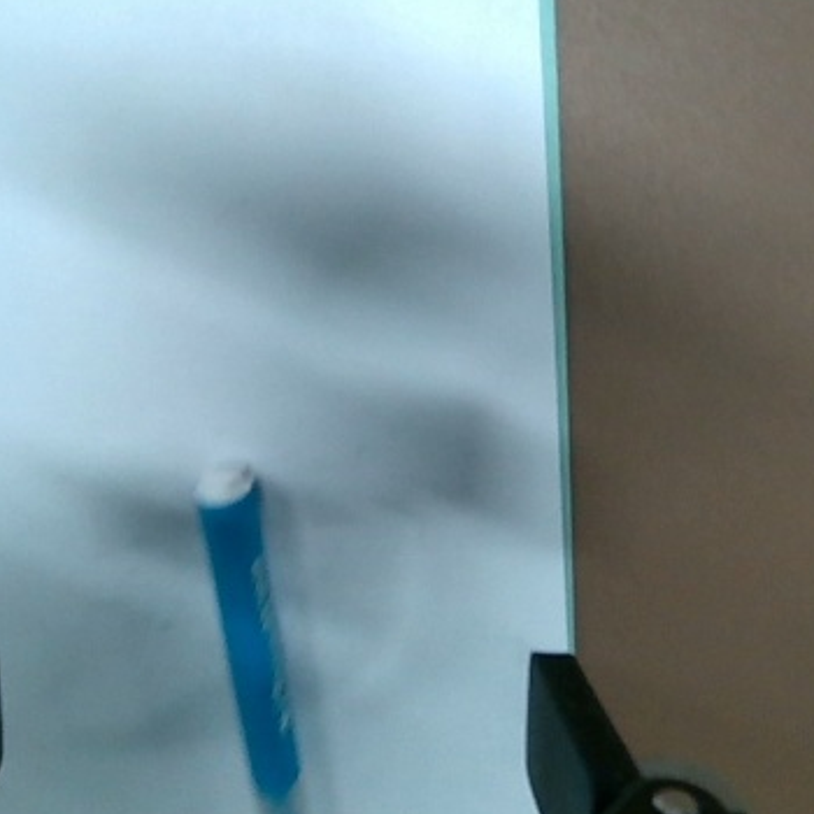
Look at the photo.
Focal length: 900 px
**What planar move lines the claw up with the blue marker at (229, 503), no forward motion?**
15 millimetres left / 10 millimetres up

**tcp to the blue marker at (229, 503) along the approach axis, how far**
73 millimetres

